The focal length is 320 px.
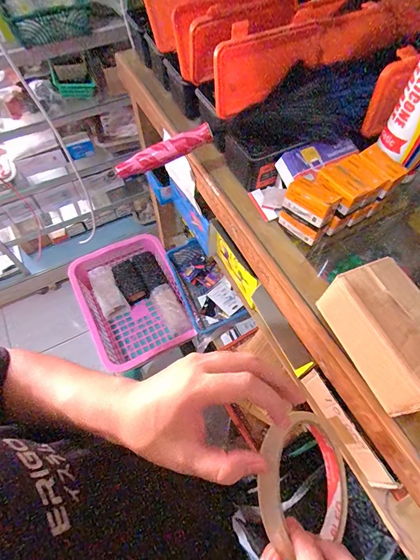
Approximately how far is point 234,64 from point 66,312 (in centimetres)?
160.4

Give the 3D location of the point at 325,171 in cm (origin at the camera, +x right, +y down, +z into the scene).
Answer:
(12.6, -11.9, 34.9)

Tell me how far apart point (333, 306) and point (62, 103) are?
3.780ft

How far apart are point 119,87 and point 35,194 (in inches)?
22.05

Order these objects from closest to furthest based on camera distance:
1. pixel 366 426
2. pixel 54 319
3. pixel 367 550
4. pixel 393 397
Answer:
pixel 393 397
pixel 366 426
pixel 367 550
pixel 54 319

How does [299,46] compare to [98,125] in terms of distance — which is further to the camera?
[98,125]

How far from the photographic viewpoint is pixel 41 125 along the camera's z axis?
1.075m

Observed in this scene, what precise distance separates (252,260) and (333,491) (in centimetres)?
24.3

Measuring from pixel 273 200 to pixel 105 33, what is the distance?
98.4 centimetres

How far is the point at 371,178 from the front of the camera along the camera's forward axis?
0.345 m

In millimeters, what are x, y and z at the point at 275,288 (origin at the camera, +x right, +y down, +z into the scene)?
(78, 10, 378)

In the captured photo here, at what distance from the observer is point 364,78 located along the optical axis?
437mm

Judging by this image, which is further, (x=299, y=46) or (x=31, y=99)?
(x=31, y=99)

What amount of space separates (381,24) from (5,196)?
1283 mm

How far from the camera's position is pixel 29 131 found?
3.515 ft

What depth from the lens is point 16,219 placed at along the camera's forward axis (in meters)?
1.367

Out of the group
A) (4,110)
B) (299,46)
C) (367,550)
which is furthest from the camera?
(4,110)

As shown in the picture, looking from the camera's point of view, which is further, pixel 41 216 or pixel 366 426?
pixel 41 216

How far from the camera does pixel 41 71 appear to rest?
3.419ft

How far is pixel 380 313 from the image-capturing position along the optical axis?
0.272 m

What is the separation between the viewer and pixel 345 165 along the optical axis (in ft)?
1.174

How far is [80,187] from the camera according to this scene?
137.5cm

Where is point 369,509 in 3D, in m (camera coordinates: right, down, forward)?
(0.282, 0.406, 0.564)
